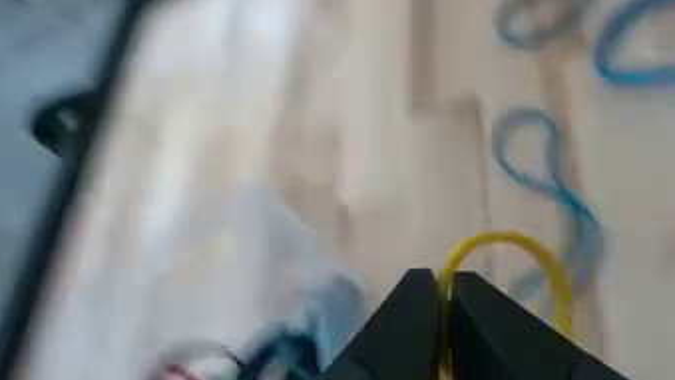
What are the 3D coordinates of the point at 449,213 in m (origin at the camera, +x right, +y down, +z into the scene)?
(0.054, 0.011, 0.305)

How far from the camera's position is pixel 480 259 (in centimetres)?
28.2

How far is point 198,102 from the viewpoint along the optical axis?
508 mm

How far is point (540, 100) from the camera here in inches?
12.00

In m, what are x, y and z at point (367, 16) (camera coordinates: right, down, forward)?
(0.021, -0.115, 0.429)

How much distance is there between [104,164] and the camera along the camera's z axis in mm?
549

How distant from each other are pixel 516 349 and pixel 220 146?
1.311 feet

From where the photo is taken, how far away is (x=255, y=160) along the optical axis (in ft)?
1.391

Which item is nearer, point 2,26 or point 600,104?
point 600,104

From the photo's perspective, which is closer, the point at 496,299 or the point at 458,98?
the point at 496,299

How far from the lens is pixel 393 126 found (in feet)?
1.179

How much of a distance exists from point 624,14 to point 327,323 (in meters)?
0.201

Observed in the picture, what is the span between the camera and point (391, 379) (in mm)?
68

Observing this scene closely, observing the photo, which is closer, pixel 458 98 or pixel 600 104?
pixel 600 104

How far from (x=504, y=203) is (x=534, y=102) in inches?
2.19

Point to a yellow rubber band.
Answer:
[510, 271]

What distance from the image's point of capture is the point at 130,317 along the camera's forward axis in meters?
0.421

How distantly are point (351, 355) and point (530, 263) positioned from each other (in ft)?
0.678
